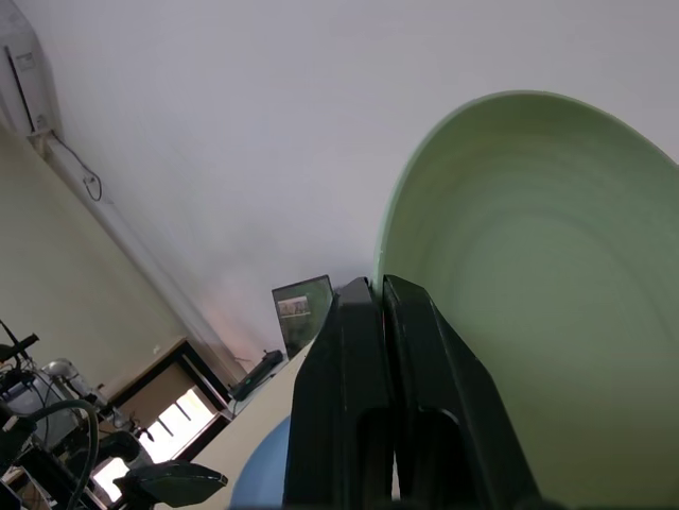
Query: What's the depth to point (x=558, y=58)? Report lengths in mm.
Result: I'd say 456 millimeters.
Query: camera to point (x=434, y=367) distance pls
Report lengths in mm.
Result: Close to 68 millimeters.
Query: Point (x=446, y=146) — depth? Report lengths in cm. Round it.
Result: Point (x=446, y=146) sits about 13 centimeters away.
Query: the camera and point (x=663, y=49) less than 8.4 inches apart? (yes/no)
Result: No.
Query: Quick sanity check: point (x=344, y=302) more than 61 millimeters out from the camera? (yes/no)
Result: Yes.
